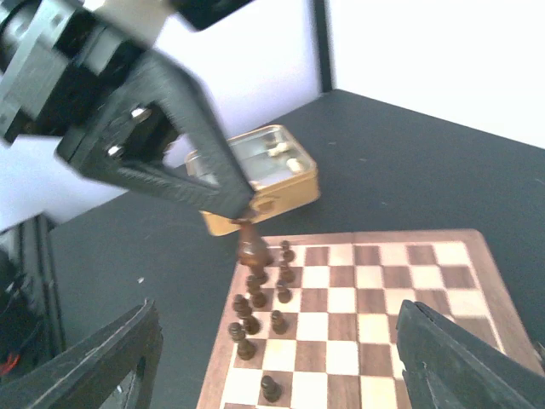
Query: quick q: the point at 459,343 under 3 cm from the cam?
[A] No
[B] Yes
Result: A
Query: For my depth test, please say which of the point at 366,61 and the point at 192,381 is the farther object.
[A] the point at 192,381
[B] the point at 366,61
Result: B
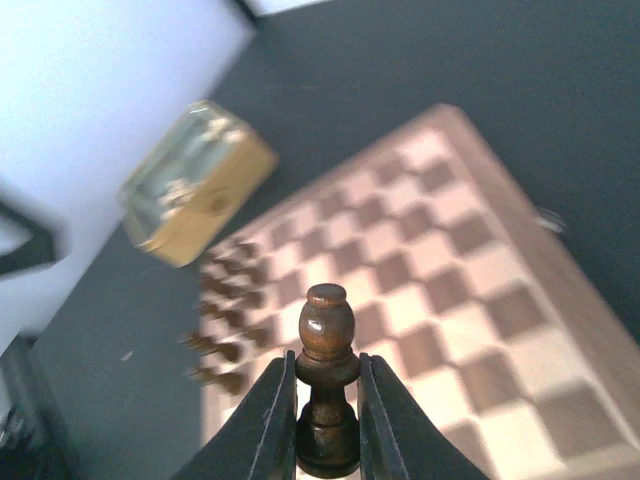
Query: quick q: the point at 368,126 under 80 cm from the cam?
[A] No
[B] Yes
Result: B
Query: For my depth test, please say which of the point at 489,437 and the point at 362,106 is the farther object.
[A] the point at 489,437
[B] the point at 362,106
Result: B
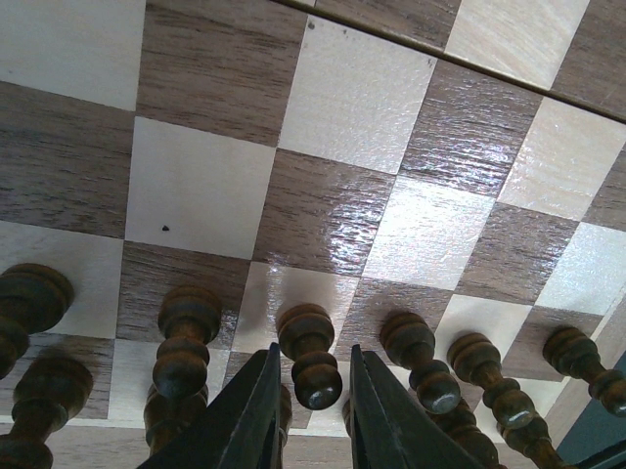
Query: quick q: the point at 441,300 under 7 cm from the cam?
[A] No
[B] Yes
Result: A
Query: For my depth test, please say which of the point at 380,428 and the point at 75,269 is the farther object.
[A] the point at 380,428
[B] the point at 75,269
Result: B
